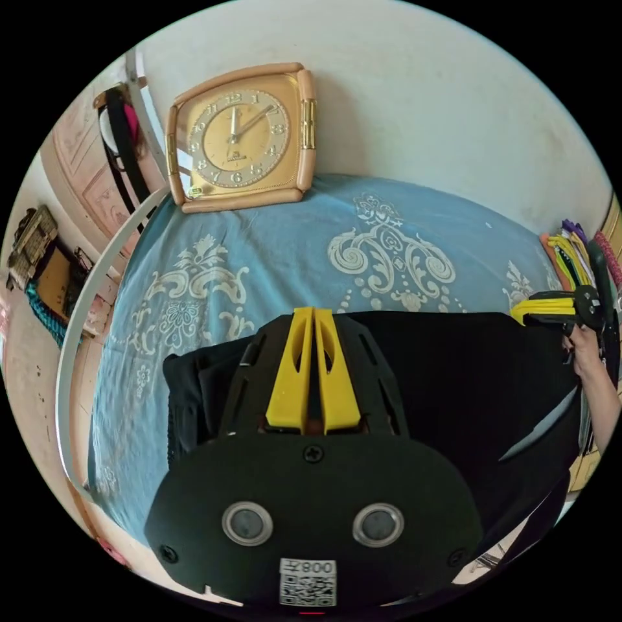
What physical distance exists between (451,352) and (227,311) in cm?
37.0

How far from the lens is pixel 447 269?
310mm

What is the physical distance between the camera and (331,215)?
0.376m

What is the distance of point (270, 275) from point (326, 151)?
1.453 ft

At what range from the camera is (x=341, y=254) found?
1.070ft

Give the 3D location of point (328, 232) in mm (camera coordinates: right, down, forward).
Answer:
(31, -172, 352)

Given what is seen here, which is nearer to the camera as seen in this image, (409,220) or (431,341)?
(431,341)

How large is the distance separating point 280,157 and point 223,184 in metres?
0.171

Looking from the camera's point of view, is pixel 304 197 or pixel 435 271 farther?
pixel 304 197

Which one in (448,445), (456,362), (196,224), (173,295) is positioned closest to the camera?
(448,445)

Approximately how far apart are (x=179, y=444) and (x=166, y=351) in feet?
0.515

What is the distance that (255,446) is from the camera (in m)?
0.048

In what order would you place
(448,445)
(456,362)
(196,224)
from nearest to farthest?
(448,445) < (456,362) < (196,224)

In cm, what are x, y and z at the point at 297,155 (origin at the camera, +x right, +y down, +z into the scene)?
(-3.9, -38.8, 33.9)

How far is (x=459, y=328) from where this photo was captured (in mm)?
254

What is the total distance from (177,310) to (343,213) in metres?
0.406

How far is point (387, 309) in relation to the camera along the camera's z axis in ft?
0.912

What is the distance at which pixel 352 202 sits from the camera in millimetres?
396

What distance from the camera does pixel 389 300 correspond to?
0.931 ft

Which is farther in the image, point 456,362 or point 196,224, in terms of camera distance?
point 196,224

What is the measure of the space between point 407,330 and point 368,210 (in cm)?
30.0

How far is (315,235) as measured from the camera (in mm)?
349

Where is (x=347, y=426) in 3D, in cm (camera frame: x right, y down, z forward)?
(1.3, 4.1, 6.1)
